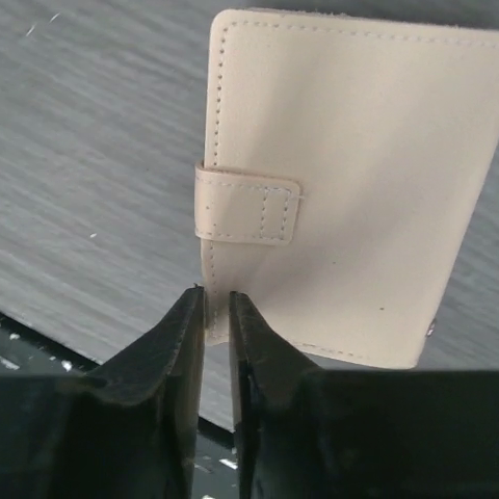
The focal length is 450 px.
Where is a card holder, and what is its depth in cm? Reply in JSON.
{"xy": [358, 106], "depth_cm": 11.7}
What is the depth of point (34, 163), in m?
0.165
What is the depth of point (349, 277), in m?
0.137
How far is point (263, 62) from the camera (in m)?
0.116
